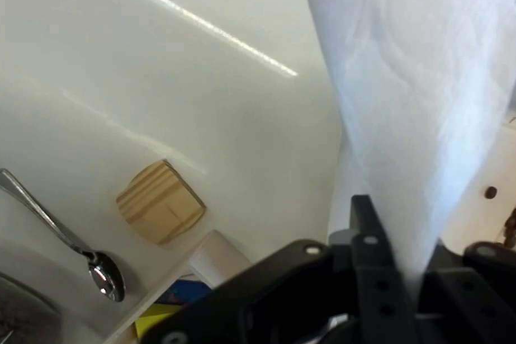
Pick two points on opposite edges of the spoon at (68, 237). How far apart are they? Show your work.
Physical size: about 16.4 cm
Edges: (1, 168), (124, 294)
Size in the image = sqrt((124 - 1)^2 + (294 - 168)^2) = 176 px
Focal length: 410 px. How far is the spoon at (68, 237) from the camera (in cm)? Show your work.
Depth = focal length * physical size / size in the image = 410 * 16.4 / 176 = 38.2 cm
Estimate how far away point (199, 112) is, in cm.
34.1
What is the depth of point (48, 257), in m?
0.409
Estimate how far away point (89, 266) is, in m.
0.398
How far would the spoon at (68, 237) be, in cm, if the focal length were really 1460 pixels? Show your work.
Depth = focal length * physical size / size in the image = 1460 * 16.4 / 176 = 136.0 cm
